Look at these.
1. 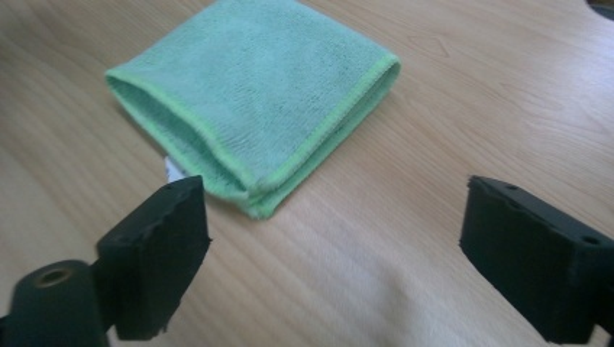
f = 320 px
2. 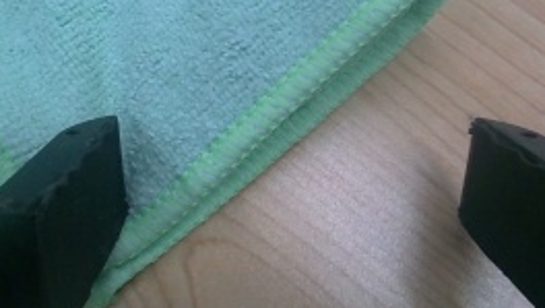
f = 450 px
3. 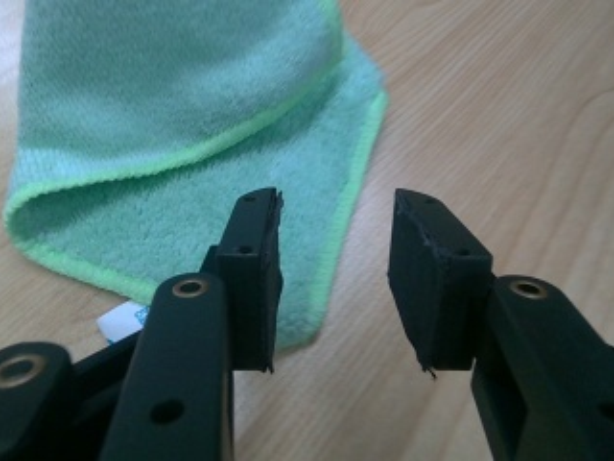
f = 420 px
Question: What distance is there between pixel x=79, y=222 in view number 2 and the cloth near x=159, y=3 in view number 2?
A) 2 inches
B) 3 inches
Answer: A

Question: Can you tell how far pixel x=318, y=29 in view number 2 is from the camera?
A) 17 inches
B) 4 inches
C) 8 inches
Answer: B

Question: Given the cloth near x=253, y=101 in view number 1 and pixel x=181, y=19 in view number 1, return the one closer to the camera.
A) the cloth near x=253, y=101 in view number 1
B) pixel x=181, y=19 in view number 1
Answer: A

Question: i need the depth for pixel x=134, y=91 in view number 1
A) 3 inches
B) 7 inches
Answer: B

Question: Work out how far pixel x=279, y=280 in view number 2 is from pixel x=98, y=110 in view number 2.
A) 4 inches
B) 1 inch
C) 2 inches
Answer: C

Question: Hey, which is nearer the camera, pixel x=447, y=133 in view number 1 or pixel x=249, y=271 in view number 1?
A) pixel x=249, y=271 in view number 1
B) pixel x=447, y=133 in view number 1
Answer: A

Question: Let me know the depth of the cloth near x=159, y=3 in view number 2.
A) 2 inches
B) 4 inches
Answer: B

